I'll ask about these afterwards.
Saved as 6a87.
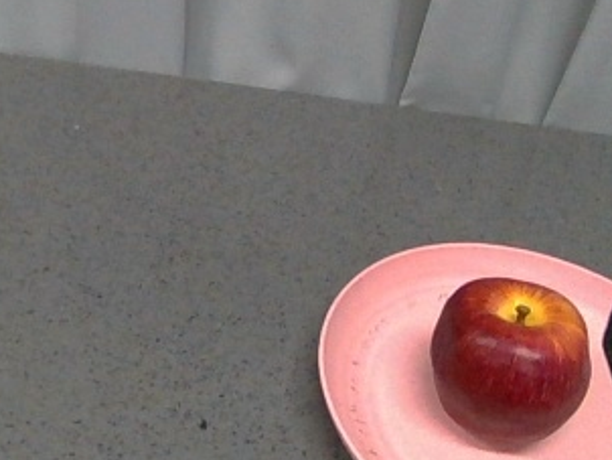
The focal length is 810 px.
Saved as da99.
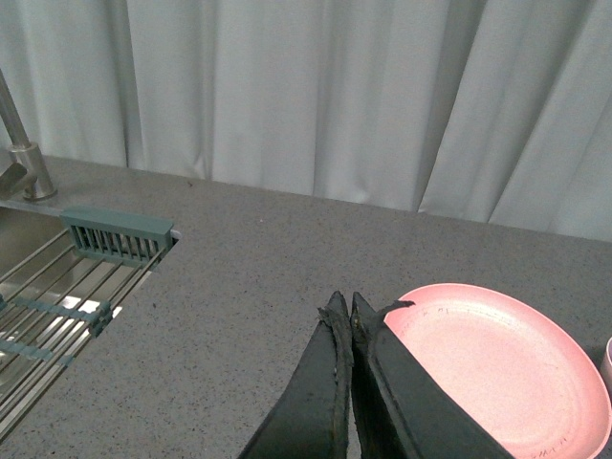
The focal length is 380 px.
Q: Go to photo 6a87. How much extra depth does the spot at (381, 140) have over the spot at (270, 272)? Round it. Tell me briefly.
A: Estimated 0.16 m.
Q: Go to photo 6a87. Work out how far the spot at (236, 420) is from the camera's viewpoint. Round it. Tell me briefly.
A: About 0.44 m.
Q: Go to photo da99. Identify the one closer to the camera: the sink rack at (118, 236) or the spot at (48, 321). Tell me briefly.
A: The spot at (48, 321).
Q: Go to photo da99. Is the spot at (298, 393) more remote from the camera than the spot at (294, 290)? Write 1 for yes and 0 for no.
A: 0
